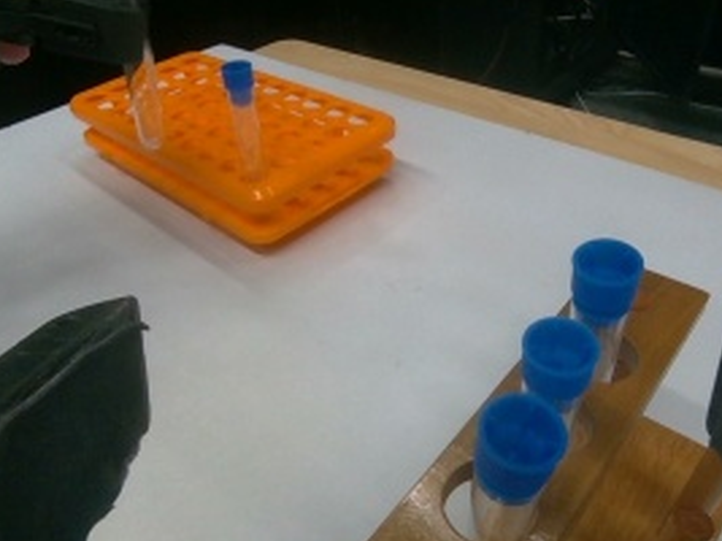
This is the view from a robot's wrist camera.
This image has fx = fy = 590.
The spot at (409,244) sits 360 millimeters from the camera.
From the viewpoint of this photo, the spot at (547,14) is 1610 millimeters away.
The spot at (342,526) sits 224 millimeters from the camera.
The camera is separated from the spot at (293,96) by 439 millimeters.
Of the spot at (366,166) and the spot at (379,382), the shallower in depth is the spot at (379,382).
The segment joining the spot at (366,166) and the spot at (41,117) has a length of 352 millimeters.
